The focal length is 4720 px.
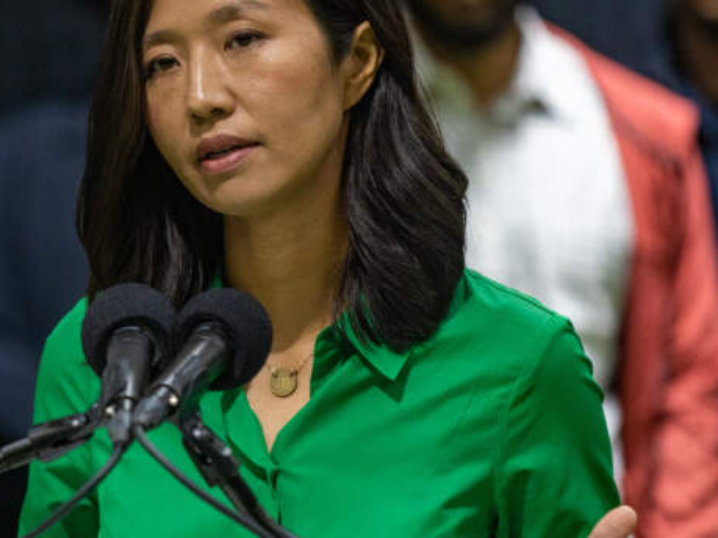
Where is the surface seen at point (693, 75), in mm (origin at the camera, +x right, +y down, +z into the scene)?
(603, -348, 8542)

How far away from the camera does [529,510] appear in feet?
13.5

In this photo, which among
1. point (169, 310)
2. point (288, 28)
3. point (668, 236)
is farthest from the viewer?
point (668, 236)

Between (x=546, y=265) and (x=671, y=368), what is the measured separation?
0.37 meters

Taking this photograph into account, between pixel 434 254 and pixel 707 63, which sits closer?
pixel 434 254

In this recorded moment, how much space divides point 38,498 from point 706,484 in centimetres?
307

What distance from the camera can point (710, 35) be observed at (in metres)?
8.53

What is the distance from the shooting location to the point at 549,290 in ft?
23.3

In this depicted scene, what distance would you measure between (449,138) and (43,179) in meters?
0.78

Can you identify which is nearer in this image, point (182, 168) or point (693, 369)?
point (182, 168)

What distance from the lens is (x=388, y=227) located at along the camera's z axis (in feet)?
14.0

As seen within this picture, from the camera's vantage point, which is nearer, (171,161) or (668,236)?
(171,161)

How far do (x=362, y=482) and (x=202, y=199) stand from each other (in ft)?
0.95

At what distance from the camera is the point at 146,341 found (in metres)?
3.45

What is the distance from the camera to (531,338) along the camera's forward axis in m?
4.19

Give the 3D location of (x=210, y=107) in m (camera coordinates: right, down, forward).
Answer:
(-0.13, -0.14, 4.09)

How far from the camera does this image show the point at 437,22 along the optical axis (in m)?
7.48

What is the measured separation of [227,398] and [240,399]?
0.05 ft

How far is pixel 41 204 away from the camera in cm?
775

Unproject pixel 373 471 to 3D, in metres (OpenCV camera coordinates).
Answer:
(0.01, 0.18, 4.14)

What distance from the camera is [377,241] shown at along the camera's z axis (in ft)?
13.9

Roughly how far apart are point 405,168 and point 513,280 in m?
2.81

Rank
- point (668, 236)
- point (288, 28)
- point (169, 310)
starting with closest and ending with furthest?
point (169, 310)
point (288, 28)
point (668, 236)
